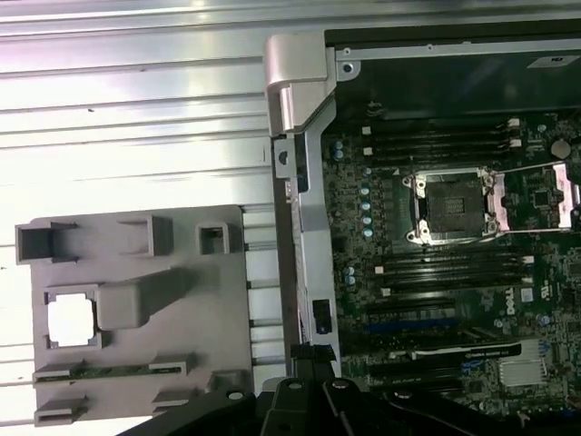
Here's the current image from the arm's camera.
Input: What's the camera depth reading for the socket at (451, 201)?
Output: The z-distance from the camera to the socket at (451, 201) is 36.1 centimeters.
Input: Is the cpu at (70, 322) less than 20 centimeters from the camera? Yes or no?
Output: No
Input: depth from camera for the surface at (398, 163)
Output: The surface at (398, 163) has a depth from the camera of 36.4 centimeters.
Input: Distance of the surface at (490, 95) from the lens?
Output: The depth of the surface at (490, 95) is 31.8 centimeters.
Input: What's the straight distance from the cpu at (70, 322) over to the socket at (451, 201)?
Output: The estimated distance from the socket at (451, 201) to the cpu at (70, 322) is 39.7 centimeters.
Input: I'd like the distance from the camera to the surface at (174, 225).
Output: The distance from the camera to the surface at (174, 225) is 36.9 centimeters.
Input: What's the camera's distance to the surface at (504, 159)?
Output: The surface at (504, 159) has a depth from the camera of 36.5 centimeters.
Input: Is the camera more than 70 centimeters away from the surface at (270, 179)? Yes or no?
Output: No
